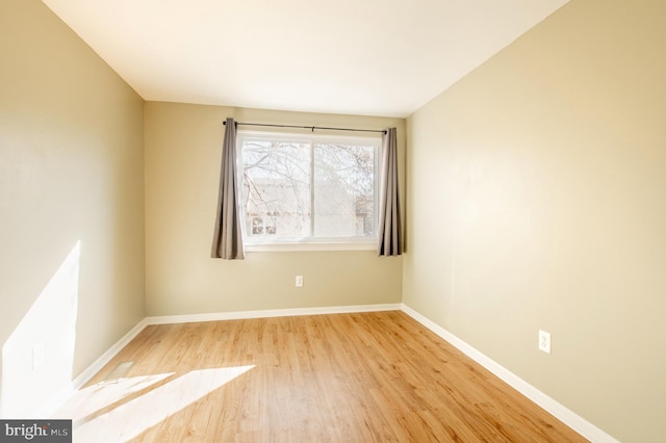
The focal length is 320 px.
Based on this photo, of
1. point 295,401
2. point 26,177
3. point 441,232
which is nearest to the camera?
point 26,177

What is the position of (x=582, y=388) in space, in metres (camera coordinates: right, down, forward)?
(1.34, 0.90, 1.70)

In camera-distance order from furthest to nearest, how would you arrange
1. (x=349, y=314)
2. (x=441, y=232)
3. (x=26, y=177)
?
(x=349, y=314) → (x=441, y=232) → (x=26, y=177)

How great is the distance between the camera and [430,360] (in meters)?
2.54

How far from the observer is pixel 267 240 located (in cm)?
356

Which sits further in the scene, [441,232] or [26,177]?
[441,232]

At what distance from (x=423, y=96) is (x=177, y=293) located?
3245 millimetres

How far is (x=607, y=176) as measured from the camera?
5.14ft

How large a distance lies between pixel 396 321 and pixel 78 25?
355 centimetres

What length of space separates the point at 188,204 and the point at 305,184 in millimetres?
1271

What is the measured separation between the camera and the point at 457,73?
2.61 meters

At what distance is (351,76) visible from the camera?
2646 millimetres

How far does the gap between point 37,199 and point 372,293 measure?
3088mm

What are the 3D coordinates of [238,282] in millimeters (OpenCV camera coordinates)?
(-1034, 668, 3465)

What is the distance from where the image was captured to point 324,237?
3.70 m

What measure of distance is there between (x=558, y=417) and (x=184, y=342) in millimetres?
2836

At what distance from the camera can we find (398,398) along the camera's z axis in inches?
78.9

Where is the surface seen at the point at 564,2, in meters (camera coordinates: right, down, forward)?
(1.28, -1.21, 1.74)

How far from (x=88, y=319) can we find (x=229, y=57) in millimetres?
2143

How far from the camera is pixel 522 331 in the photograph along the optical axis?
2092mm

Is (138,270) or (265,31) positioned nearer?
(265,31)

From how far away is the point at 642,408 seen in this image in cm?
143

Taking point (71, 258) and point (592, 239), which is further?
point (71, 258)
